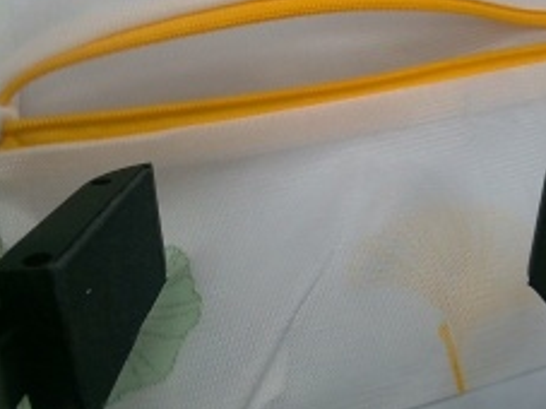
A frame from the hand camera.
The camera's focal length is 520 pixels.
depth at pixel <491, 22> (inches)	6.4
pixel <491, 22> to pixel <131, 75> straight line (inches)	4.4
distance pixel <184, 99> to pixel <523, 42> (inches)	4.3
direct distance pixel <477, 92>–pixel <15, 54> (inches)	5.3
